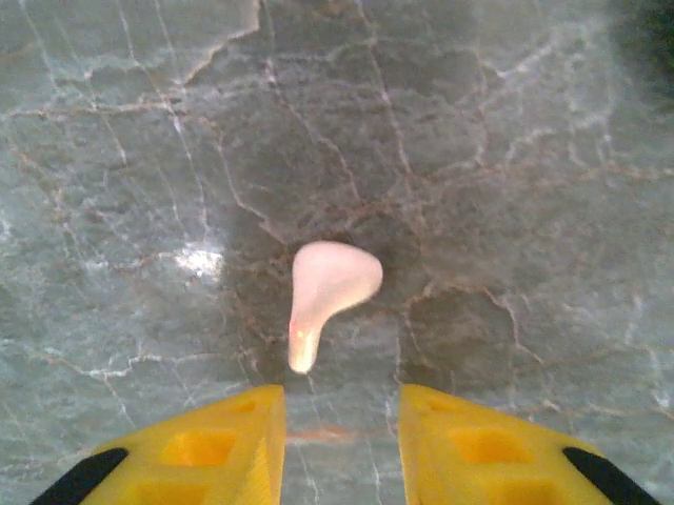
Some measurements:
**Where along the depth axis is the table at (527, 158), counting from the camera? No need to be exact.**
3in

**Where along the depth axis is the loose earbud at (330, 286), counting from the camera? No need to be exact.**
3in

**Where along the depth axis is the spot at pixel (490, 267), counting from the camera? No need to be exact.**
3in

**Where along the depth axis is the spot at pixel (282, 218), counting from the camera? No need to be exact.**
3in

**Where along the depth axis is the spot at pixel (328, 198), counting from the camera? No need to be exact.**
3in

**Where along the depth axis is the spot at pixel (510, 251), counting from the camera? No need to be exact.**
3in

